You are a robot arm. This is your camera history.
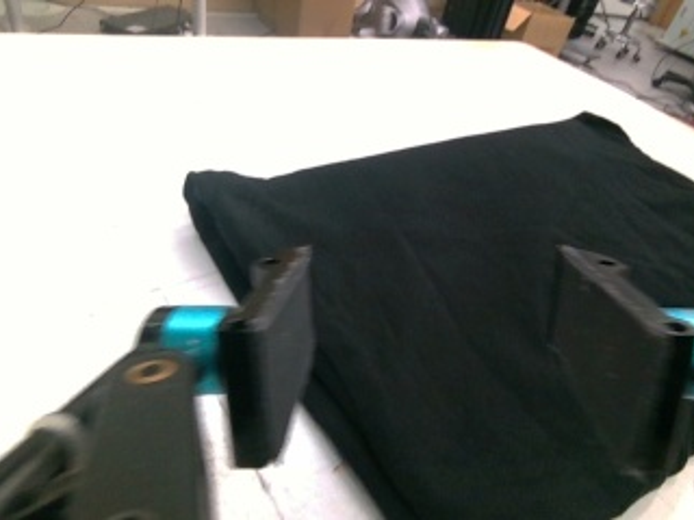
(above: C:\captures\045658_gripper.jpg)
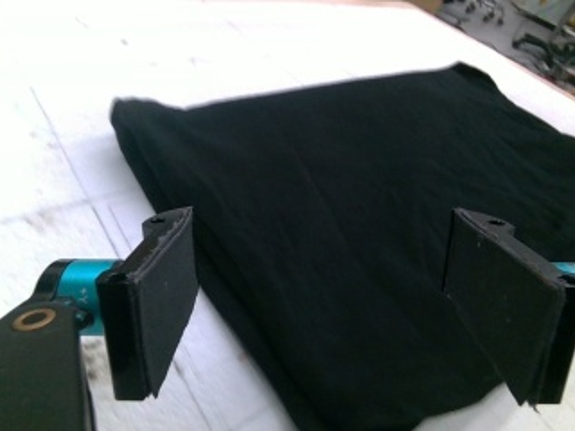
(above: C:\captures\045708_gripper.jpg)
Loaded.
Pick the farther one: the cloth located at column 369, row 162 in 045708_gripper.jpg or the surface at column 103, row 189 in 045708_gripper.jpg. The cloth located at column 369, row 162 in 045708_gripper.jpg is more distant.
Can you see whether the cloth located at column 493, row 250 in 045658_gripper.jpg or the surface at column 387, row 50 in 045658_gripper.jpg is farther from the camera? Probably the surface at column 387, row 50 in 045658_gripper.jpg.
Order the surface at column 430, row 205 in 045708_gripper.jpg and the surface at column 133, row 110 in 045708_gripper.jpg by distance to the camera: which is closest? The surface at column 133, row 110 in 045708_gripper.jpg is in front.
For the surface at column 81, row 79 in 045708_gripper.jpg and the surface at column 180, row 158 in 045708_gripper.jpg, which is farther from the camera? The surface at column 81, row 79 in 045708_gripper.jpg, I'd say.
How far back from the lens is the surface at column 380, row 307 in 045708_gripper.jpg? Maybe 18.6 cm.
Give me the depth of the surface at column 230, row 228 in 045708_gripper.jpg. Roughly 18.9 cm from the viewpoint.
